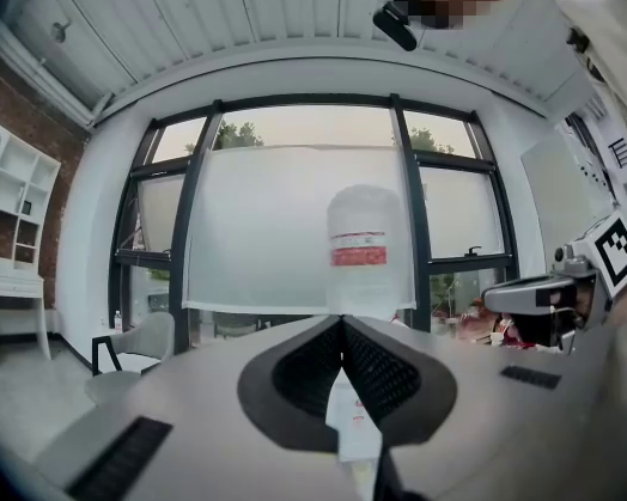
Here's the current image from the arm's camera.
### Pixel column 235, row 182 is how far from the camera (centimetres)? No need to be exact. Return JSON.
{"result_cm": 127}

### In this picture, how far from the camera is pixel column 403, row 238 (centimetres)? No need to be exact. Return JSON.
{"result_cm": 55}

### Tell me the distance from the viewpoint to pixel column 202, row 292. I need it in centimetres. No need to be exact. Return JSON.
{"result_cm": 122}

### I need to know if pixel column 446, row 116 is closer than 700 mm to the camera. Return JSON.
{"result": false}

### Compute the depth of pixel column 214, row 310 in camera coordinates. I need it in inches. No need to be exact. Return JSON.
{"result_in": 47}

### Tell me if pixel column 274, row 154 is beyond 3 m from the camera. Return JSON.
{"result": false}

